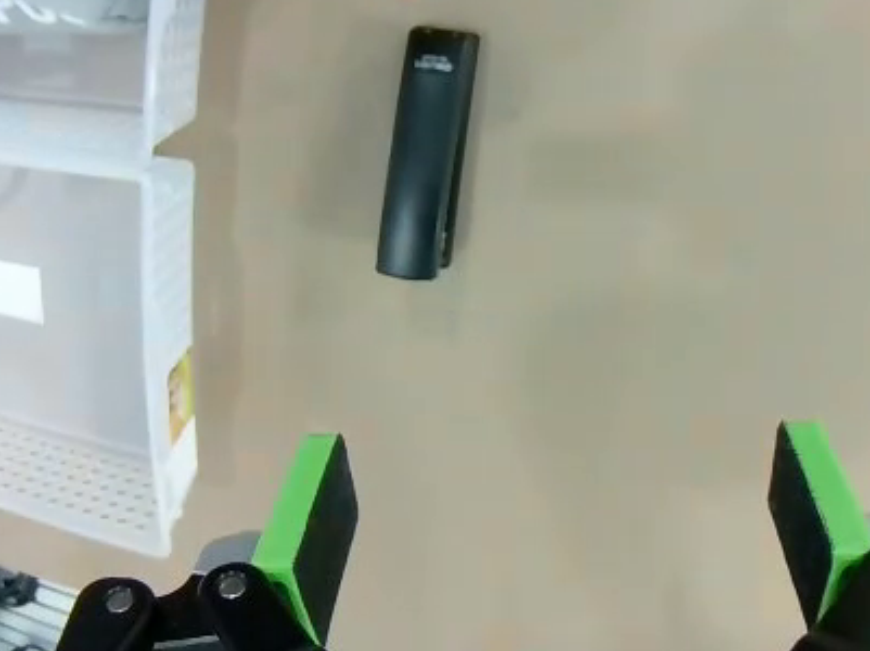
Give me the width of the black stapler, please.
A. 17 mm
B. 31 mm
B. 31 mm

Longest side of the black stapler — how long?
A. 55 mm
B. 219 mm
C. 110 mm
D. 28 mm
C. 110 mm

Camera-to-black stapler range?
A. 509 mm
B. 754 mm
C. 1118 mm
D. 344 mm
D. 344 mm

